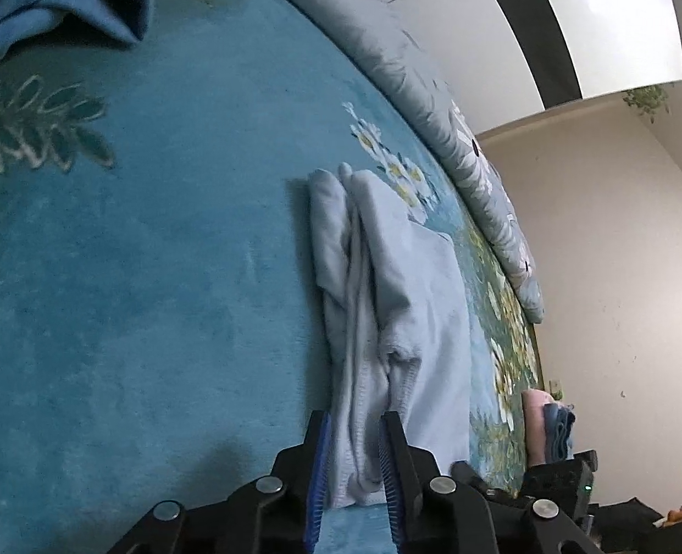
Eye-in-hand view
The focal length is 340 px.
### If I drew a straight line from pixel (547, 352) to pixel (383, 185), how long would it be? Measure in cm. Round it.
Approx. 239cm.

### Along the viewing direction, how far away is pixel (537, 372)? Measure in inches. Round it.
Approx. 40in.

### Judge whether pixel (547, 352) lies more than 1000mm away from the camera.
Yes.

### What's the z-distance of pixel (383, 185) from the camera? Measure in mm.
Approx. 260mm.

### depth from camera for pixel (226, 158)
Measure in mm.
Approx. 178mm.

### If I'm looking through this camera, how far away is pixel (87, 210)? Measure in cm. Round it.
Approx. 10cm.

